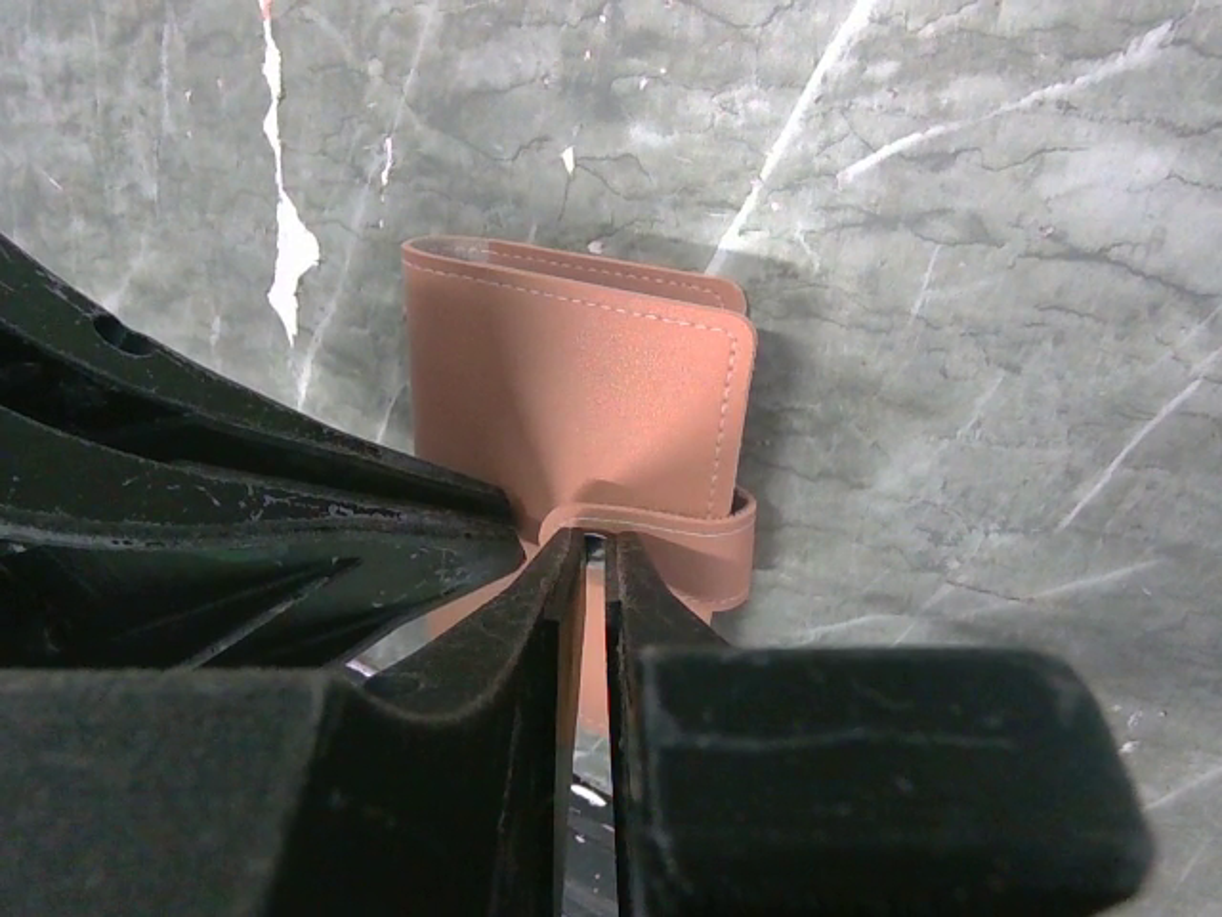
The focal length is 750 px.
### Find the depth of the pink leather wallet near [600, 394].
The pink leather wallet near [600, 394] sits 146 mm from the camera.

